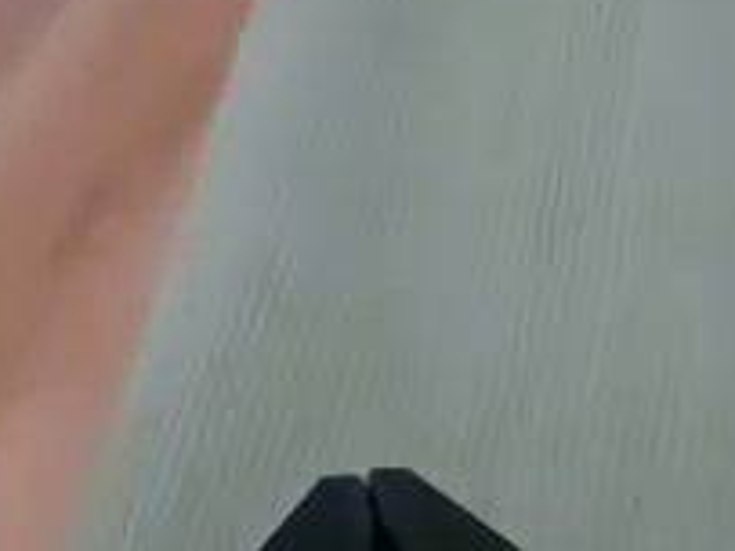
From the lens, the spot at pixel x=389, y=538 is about 8.9cm away.
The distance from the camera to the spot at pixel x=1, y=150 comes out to 21.5cm.
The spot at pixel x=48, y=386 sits 18.4cm from the camera.
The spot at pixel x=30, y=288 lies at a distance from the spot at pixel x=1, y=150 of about 3.4cm.
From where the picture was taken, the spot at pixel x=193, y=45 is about 22.0cm away.
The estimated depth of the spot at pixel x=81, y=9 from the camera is 23.3cm.
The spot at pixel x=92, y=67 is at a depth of 22.2cm.
